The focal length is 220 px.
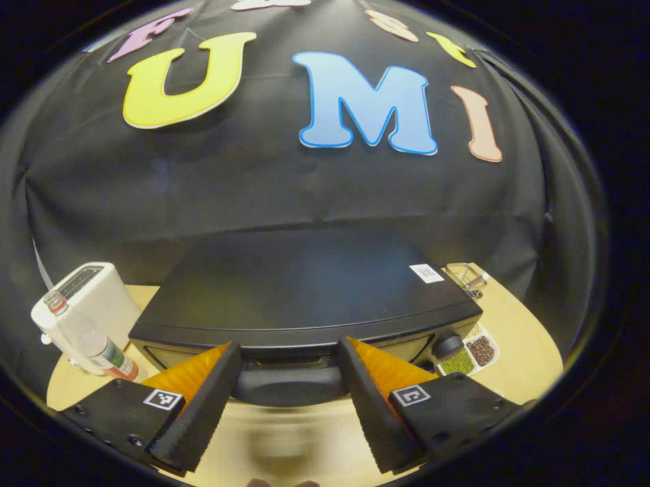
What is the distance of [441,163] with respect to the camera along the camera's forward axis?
49.2cm

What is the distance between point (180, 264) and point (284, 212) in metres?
0.280

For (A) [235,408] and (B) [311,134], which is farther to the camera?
(B) [311,134]

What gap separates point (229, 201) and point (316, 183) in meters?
0.195

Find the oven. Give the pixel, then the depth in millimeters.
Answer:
(304, 290), 204 millimeters

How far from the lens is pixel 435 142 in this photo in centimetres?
46.5

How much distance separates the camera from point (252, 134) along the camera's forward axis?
0.376m

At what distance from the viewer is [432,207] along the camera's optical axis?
1.779 ft

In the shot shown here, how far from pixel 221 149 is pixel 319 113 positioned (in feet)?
0.748

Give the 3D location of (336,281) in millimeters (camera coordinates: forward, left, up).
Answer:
(221, -12, -45)

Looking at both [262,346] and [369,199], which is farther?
[369,199]

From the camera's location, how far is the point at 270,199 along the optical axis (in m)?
0.451

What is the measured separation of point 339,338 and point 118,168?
59.0 centimetres

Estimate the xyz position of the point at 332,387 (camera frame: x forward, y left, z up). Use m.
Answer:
(0.118, -0.011, -0.111)

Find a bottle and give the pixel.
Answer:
[87,334]

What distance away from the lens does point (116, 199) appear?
0.332 metres

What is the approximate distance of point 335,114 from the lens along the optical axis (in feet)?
1.292

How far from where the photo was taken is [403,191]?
50.8 centimetres

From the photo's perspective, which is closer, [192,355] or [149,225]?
[192,355]
